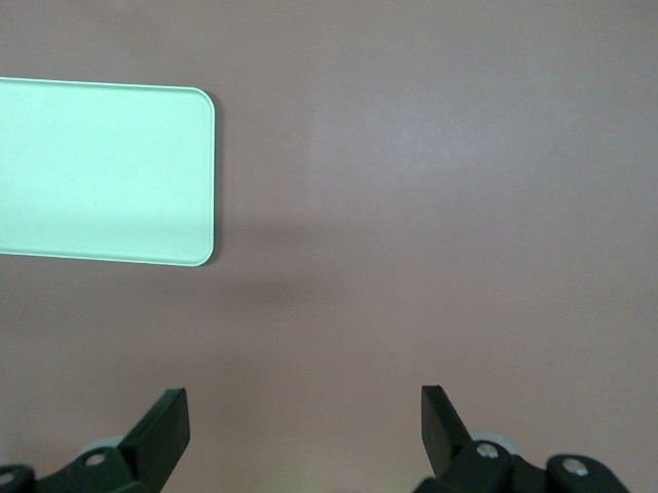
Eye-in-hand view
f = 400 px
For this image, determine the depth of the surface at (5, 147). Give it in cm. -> 60.3 centimeters
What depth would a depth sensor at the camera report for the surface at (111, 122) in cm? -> 59.1 centimeters
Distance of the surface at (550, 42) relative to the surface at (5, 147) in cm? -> 81.5 centimeters
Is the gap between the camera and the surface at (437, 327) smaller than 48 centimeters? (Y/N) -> N
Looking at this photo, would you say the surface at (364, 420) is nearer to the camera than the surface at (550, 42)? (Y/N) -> N
